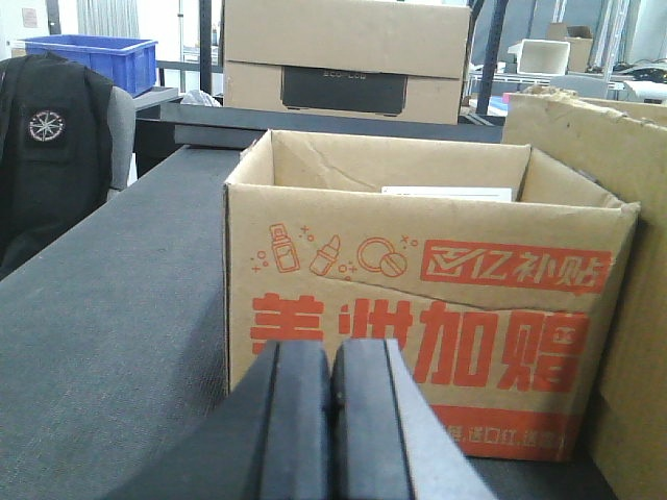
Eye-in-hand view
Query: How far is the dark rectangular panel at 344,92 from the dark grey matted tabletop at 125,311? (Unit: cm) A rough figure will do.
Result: 66 centimeters.
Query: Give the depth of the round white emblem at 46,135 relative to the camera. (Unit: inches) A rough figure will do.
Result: 41 inches.
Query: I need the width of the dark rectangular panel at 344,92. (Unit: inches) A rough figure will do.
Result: 3 inches.
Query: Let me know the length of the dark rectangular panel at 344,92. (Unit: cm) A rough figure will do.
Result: 23 centimeters.
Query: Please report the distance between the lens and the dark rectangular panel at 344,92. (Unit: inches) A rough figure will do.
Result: 38 inches.
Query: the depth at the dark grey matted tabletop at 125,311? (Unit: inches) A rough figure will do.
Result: 17 inches.
